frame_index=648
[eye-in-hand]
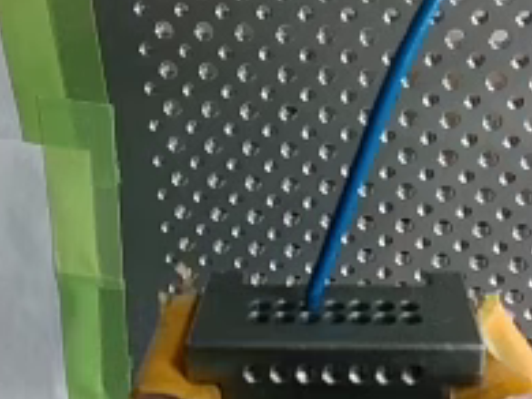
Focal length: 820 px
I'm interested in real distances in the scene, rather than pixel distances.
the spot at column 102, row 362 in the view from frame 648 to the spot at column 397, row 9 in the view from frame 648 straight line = 0.279 metres
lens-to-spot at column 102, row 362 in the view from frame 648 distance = 0.508 metres
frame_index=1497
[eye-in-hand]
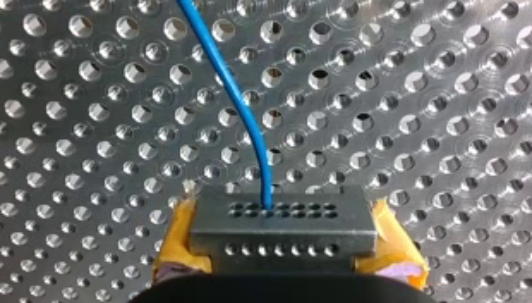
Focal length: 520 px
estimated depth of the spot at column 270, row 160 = 0.243 metres
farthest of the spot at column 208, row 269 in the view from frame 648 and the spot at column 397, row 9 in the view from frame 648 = the spot at column 208, row 269 in the view from frame 648
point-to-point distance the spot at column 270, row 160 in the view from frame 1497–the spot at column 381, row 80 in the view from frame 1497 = 0.064 metres
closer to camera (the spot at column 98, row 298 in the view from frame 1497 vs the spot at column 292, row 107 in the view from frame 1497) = the spot at column 292, row 107 in the view from frame 1497
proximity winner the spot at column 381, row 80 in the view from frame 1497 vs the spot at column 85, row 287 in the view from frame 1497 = the spot at column 381, row 80 in the view from frame 1497
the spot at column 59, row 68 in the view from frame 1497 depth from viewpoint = 0.228 metres
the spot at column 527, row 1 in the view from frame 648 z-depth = 0.362 metres
